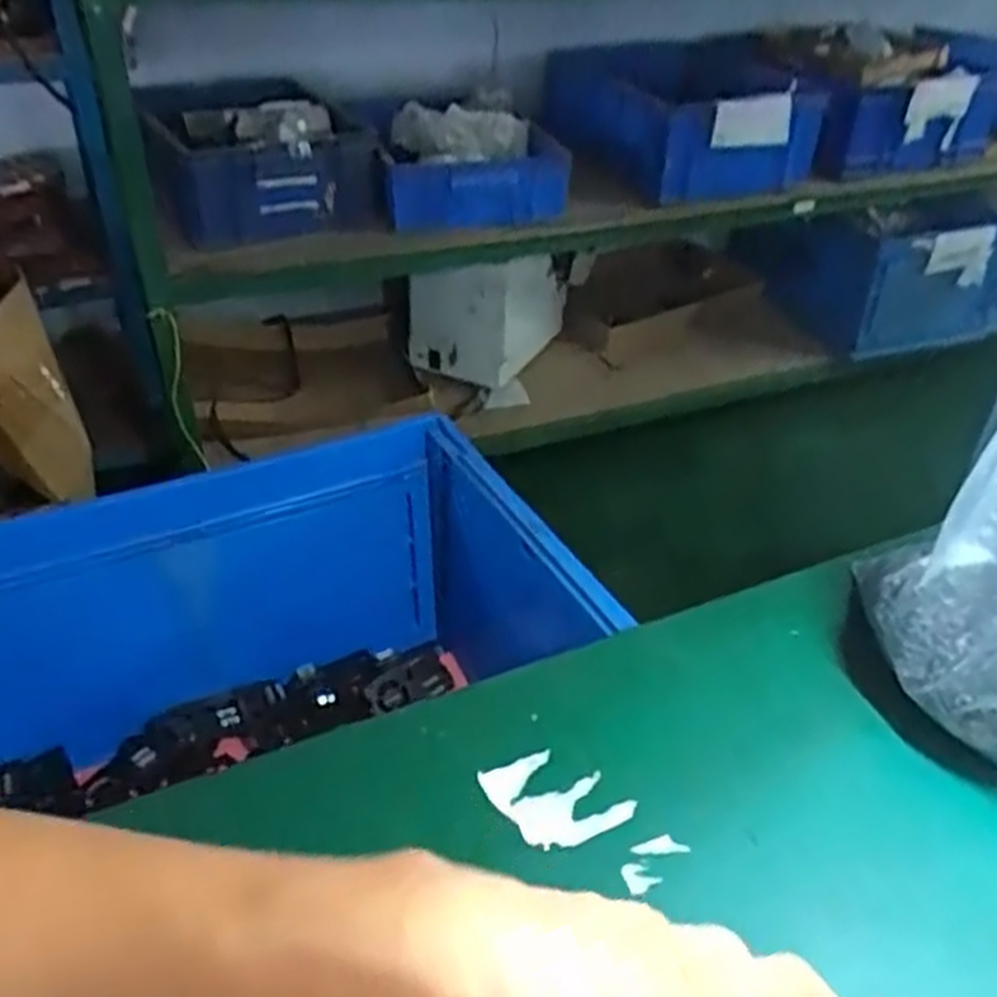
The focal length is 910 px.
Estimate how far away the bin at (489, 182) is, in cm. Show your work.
Edges: (389, 211), (571, 162)
Actual span ≈ 31.4 cm
Apparent span = √((571 − 389)² + (211 − 162)²) = 188 px
Depth = focal length × actual span ÷ apparent span = 910 × 31.4 ÷ 188 = 152.0 cm
